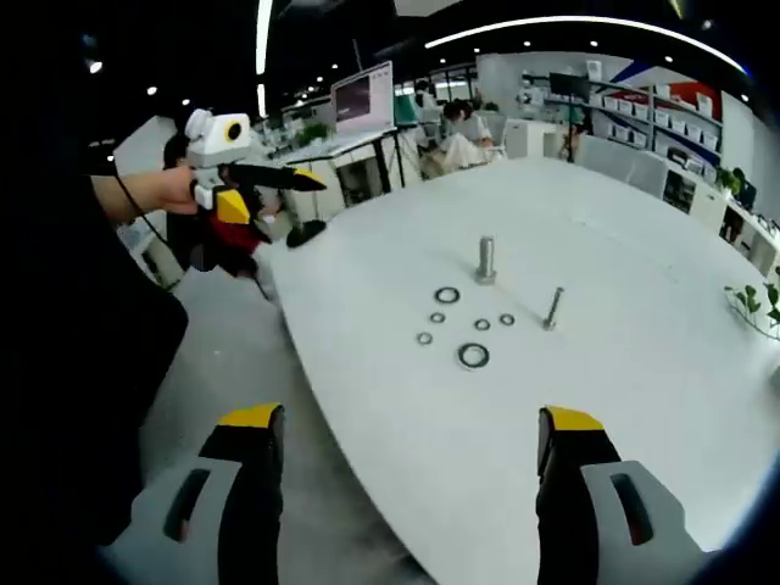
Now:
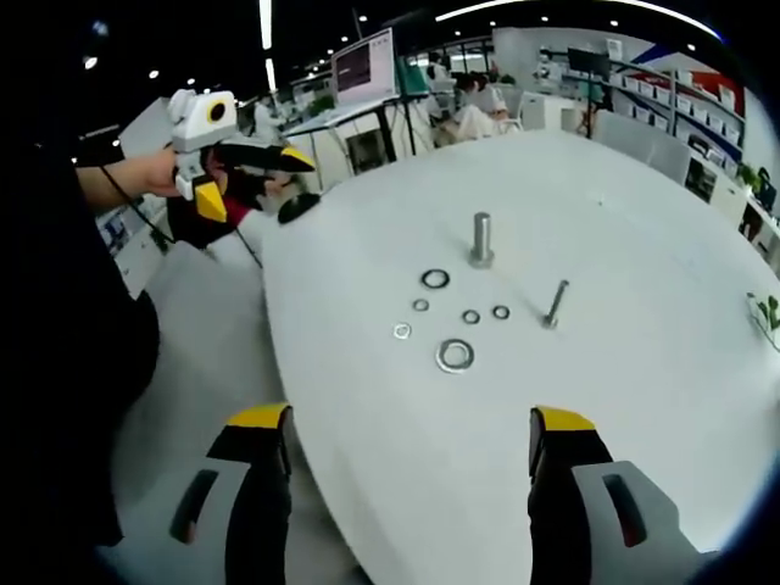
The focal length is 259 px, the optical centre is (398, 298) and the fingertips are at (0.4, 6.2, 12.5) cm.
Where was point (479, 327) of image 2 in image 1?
[490, 332]
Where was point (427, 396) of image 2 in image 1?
[451, 392]
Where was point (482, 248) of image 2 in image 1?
[486, 267]
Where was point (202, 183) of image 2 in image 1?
[224, 190]
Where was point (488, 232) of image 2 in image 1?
[491, 253]
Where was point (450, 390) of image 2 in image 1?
[470, 386]
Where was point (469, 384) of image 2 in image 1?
[487, 381]
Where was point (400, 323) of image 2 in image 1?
[421, 332]
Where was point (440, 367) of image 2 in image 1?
[461, 366]
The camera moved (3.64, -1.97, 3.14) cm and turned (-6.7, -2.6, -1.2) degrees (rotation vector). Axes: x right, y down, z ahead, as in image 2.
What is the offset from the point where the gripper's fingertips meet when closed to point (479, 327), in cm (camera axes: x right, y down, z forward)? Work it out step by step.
Same point in image 1: (490, 332)
Lens distortion: too large to triangulate
Estimated depth: about 24.5 cm
Right of the camera: about 8.0 cm
Down from the camera: about 2.8 cm
From the fingertips = (right, down, depth) - fingertips = (8.0, 2.8, 24.5) - (0.4, 6.2, 12.5) = (7.6, -3.4, 12.0) cm
Is that point where the fingertips would close? no
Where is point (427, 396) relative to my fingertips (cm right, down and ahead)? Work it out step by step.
Same point in image 1: (451, 392)
Lens distortion: small
Corrected for the turn = (451, 392) rotated by (6.7, 2.6, 1.2) degrees = (460, 361)
Parallax in y = 361 - 396 = -35 px
Pixels from centre = 361 - 298 = 63 px
Depth = (focal length * move down - pixels from centre * move ahead) / parallax = (259 * (-1.97) - 63 * 3.14) / (-35) = (-510.23 - 197.82) / (-35) = -708.05 / (-35) = 20.2 cm
Right of the camera: about 2.4 cm
Down from the camera: about 8.1 cm
From the fingertips = (right, down, depth) - fingertips = (2.4, 8.1, 20.2) - (0.4, 6.2, 12.5) = (2.0, 1.9, 7.7) cm
Is that point where the fingertips would close? no
